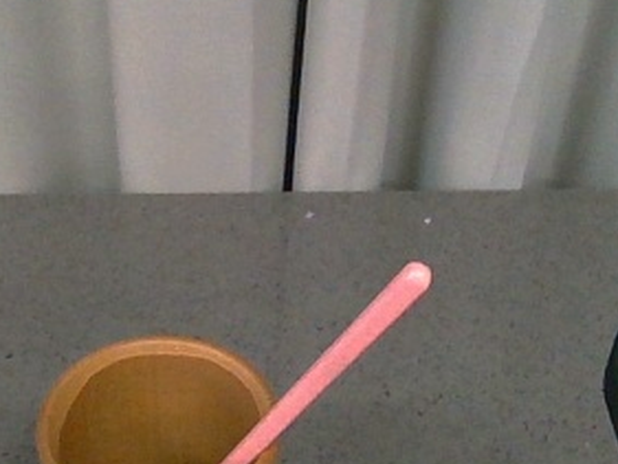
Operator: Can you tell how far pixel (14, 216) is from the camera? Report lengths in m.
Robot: 0.616m
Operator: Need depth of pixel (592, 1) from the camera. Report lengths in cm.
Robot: 66.2cm
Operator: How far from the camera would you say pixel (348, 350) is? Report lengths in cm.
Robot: 24.9cm
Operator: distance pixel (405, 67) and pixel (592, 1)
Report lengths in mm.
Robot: 142mm
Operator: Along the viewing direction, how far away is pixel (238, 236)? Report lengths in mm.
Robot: 617mm
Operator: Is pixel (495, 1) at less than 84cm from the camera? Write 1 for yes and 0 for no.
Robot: 1
